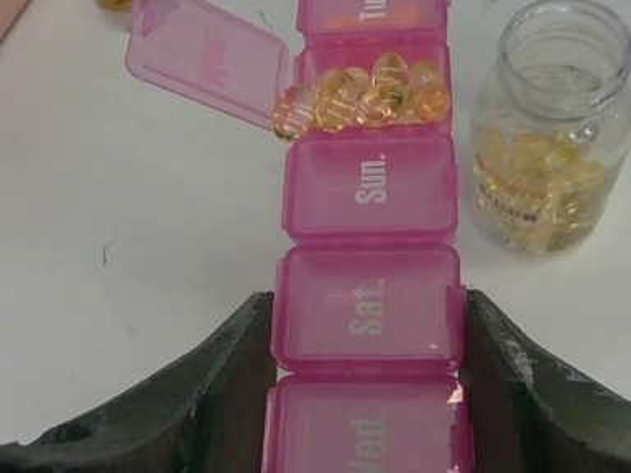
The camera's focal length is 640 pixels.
Prompt: How far is the spot at pixel 406,363 away from the spot at pixel 140,76? Give it in inches.
Response: 3.2in.

Prompt: Find out if the spot at pixel 446,301 is farther than 3.2in from the camera
Answer yes or no.
Response: Yes.

Prompt: which one closer to camera, the spot at pixel 332,299 or the spot at pixel 104,50?
Response: The spot at pixel 332,299.

Prompt: What's the distance to the spot at pixel 406,363 from the camera position? Give it in inches.
Response: 5.0in.

